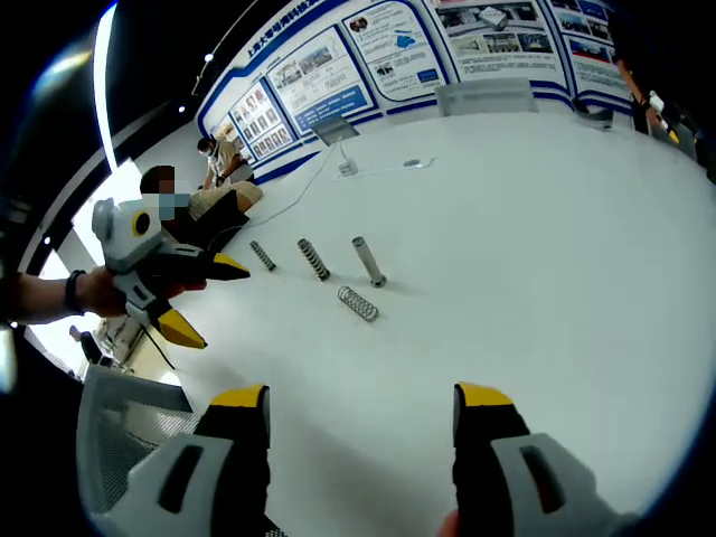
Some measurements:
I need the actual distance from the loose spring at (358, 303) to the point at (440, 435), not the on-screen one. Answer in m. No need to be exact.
0.14

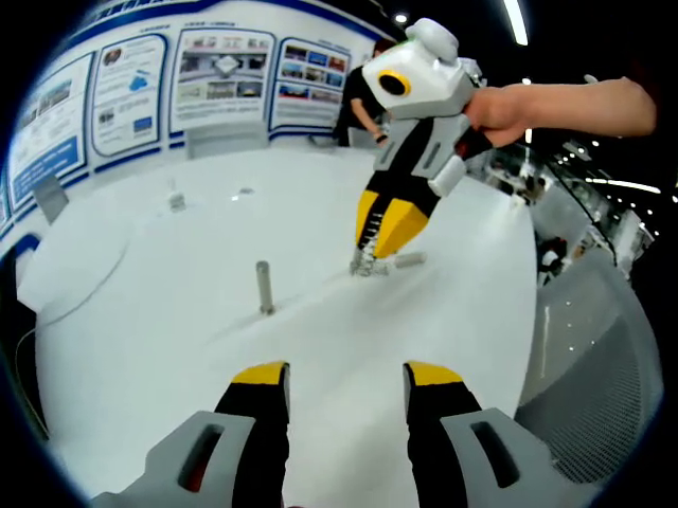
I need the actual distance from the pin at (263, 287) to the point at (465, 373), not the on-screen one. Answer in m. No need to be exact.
0.21

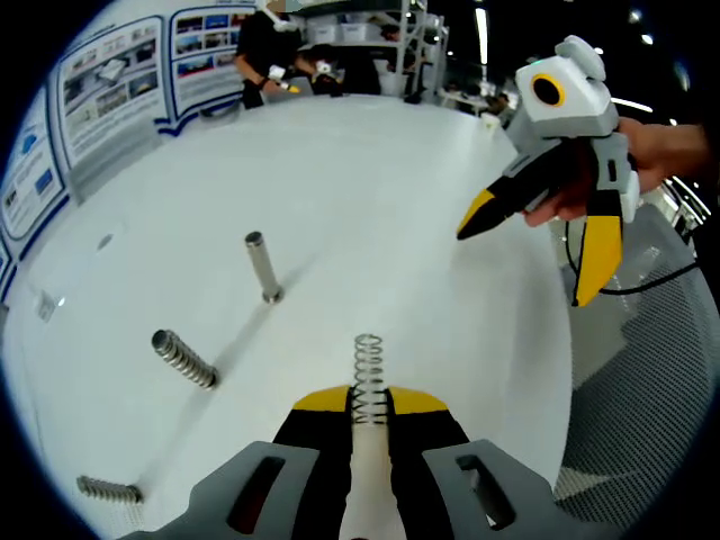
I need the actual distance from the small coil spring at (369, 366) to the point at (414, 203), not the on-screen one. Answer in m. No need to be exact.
0.20

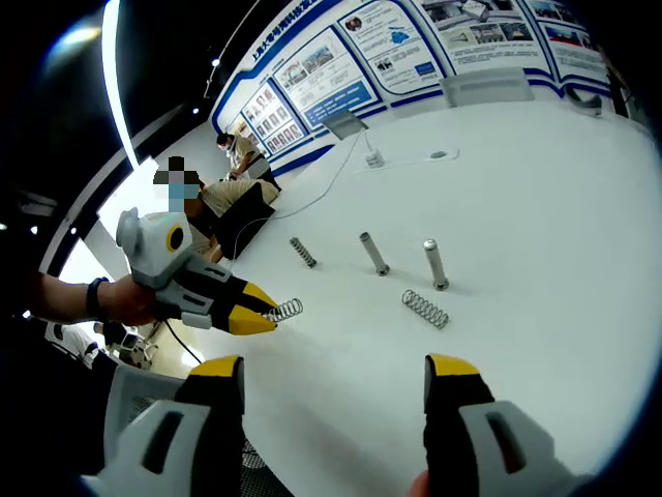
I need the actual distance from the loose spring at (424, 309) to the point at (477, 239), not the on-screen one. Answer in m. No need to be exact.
0.11

